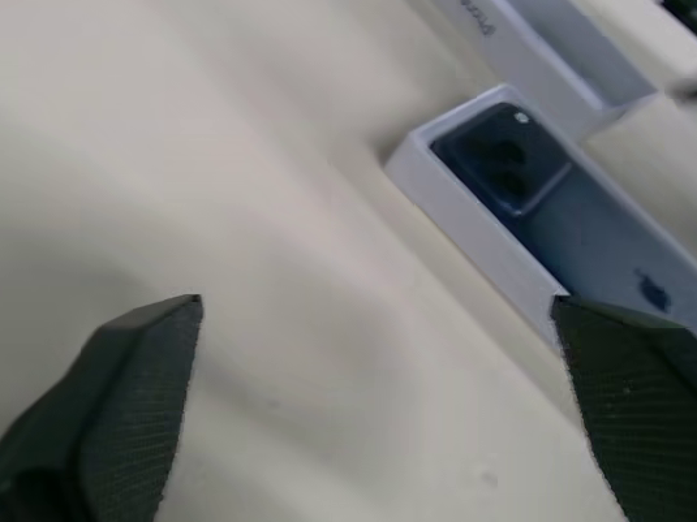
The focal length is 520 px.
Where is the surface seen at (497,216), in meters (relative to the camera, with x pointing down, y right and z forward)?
(-0.016, 0.052, 0.180)

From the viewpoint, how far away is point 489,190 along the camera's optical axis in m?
0.184

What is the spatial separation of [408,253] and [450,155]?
0.125ft

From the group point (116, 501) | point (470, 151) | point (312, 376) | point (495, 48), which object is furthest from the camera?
point (495, 48)

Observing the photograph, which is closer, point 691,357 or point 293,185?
point 691,357

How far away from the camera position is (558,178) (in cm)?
21.1

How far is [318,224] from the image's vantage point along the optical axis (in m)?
0.174

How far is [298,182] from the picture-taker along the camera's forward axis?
179 millimetres

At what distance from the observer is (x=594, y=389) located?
0.087 metres

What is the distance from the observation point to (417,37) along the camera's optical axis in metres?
0.275

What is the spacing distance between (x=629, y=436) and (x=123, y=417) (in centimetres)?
7.2

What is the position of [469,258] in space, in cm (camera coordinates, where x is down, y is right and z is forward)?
(-0.1, 4.7, 20.0)

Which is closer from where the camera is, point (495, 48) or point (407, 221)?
point (407, 221)

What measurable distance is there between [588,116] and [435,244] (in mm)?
141

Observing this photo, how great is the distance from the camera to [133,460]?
2.63 inches

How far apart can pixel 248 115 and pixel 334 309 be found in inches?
3.10

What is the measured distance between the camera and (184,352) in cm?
8.9

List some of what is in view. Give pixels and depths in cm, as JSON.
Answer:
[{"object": "phone", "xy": [507, 162], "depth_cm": 20.0}]
